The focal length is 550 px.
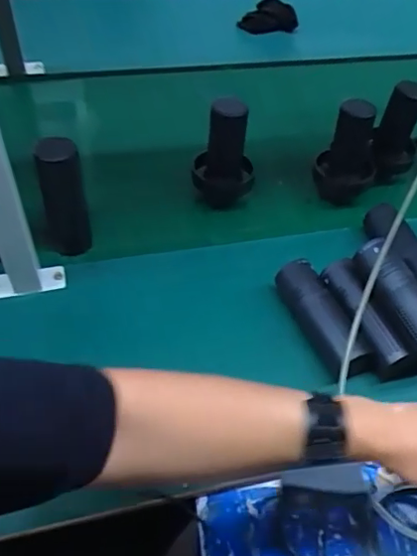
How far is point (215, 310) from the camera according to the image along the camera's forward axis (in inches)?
30.82

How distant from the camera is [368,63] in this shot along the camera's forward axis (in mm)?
1206

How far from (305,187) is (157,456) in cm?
57.1

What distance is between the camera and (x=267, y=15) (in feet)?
4.036

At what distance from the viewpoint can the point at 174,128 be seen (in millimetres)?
1305

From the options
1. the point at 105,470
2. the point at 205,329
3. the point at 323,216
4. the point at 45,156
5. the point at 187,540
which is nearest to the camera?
the point at 105,470

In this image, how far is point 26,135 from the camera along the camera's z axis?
1405mm

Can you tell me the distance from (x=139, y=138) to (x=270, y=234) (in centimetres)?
61.3

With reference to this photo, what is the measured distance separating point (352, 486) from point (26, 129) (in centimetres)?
123.4

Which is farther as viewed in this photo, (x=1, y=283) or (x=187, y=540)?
(x=187, y=540)

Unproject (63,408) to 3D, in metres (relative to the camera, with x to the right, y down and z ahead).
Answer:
(-0.106, 0.095, 0.409)

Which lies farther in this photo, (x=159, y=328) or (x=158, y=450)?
(x=159, y=328)

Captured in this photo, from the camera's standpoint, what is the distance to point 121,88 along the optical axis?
115.2 centimetres

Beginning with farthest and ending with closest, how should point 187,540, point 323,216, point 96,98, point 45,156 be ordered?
point 96,98
point 187,540
point 323,216
point 45,156

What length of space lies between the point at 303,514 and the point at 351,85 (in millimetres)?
953

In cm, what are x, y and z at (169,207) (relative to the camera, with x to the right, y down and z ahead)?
(-6.3, -11.5, 90.5)

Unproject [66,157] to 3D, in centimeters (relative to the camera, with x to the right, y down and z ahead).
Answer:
(-17.7, -15.1, 70.3)

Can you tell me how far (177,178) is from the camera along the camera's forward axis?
3.025 ft

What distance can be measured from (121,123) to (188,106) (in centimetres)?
17.7

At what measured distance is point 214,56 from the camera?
4.476ft

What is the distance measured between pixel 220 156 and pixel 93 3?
76.0 centimetres

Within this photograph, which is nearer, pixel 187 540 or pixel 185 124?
pixel 187 540

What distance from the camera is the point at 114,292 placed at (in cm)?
79.0
